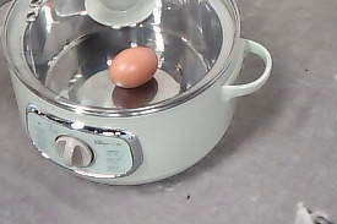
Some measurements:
Operator: What's the grasp width for the reddish-brown egg at pixel (x=132, y=66)?
A. 0.028 m
B. 0.052 m
C. 0.015 m
D. 0.008 m
Robot: B. 0.052 m
Operator: How far away does the reddish-brown egg at pixel (x=132, y=66) sit from the point where this was shot?
A. 0.593 m
B. 1.138 m
C. 0.309 m
Robot: A. 0.593 m
